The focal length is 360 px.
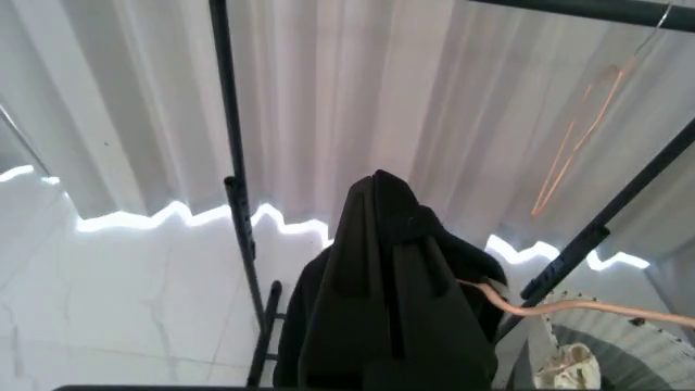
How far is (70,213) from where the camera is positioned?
4.539ft

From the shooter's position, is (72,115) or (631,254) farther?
(631,254)

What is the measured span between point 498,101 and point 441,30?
294mm

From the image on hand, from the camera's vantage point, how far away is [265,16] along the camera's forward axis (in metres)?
0.941

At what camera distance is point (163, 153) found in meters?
1.316

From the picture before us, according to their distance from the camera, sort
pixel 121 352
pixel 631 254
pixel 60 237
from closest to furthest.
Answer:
pixel 121 352, pixel 60 237, pixel 631 254

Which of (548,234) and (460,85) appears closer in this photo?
(460,85)

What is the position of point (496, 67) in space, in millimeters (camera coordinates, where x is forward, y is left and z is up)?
(989, -421, 364)

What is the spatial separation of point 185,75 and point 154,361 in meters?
0.895

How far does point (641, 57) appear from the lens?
94.5 cm

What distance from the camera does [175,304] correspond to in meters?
1.220

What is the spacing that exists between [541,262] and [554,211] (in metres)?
0.267

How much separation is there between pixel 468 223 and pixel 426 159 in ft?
1.312

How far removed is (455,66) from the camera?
3.269 feet

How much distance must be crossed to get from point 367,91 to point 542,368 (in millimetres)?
844

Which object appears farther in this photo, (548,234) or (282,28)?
(548,234)

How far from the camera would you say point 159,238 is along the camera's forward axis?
1.367m

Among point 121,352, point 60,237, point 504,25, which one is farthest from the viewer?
point 60,237

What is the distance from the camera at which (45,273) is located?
1230 mm

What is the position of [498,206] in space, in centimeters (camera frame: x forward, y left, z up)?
(139.7, -60.1, -3.7)

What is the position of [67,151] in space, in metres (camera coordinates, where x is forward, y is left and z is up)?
(1.314, 1.052, 0.174)

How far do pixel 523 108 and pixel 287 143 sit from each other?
0.773 meters

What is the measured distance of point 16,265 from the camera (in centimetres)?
123.4
